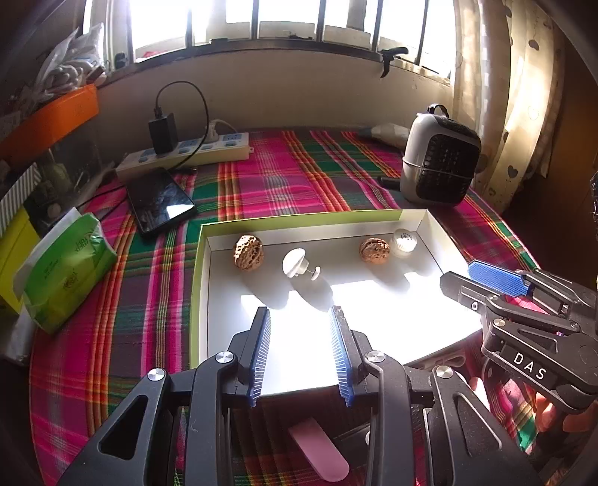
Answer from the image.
Work out how far the surface at column 200, row 102 is from the camera's viewpoint.
[A] 84 centimetres
[B] 38 centimetres
Answer: B
In terms of distance to the camera, which is greater: the surface at column 309, row 228 or the surface at column 397, row 172?
[A] the surface at column 309, row 228
[B] the surface at column 397, row 172
Answer: B
what is distance of the surface at column 115, row 260 to the camera
[A] 5 centimetres
[B] 3 centimetres
[C] 10 centimetres
[D] 20 centimetres
Answer: D
